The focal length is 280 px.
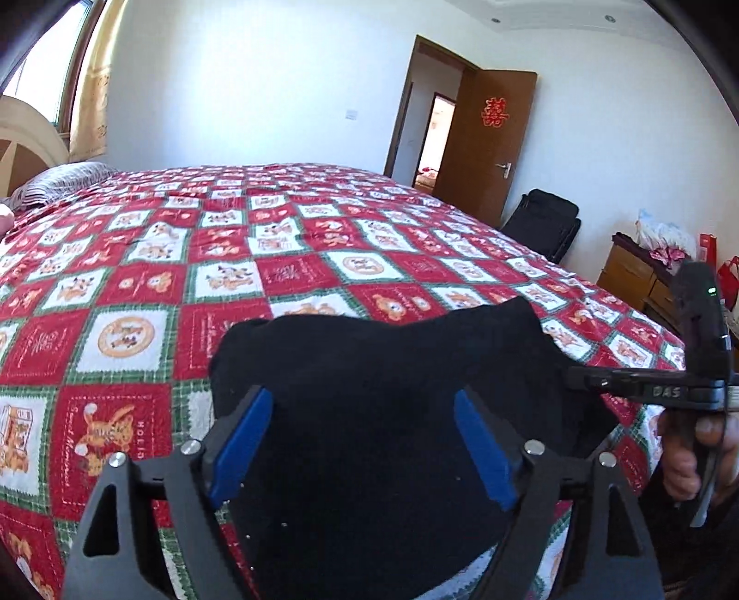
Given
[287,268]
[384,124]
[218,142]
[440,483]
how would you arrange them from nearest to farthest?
[440,483]
[287,268]
[218,142]
[384,124]

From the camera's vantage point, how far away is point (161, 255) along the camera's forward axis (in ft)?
0.955

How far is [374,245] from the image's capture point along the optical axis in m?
0.437

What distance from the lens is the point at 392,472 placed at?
112 mm

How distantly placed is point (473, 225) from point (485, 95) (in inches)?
96.38

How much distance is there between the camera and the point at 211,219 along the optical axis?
43.8 cm

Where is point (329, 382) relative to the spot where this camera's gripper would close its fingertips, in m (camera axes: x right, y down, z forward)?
(-0.015, -0.003, 0.001)

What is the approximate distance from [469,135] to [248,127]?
209.4 cm

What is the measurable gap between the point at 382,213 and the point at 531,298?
0.368m

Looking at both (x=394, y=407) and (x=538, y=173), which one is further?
(x=538, y=173)

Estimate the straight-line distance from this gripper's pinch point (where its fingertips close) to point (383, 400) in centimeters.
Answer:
1.3

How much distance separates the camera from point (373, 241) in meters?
0.454

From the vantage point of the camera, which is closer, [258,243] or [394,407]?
[394,407]

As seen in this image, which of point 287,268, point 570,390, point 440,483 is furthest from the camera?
point 287,268

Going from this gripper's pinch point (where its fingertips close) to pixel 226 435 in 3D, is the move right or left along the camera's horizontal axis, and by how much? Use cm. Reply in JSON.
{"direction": "left", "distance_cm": 4.1}

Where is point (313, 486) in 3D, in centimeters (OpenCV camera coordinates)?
(-2.0, 7.2, 10.3)

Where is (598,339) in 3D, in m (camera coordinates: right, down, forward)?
(0.328, 0.035, 0.289)

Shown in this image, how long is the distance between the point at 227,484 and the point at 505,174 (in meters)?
2.731

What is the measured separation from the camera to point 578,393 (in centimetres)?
17.3

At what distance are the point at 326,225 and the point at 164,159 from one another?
2027mm

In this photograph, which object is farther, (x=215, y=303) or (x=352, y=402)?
(x=215, y=303)

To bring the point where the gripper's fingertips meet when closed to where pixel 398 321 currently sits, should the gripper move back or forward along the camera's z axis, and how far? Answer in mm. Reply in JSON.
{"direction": "forward", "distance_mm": 132}

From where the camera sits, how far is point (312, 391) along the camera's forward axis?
0.419 feet

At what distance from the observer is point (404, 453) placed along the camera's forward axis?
0.118 meters

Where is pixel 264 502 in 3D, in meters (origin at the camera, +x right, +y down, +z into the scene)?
(-0.041, 0.079, 0.095)

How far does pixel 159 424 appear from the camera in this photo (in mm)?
126

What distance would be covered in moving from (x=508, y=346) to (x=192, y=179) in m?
0.962
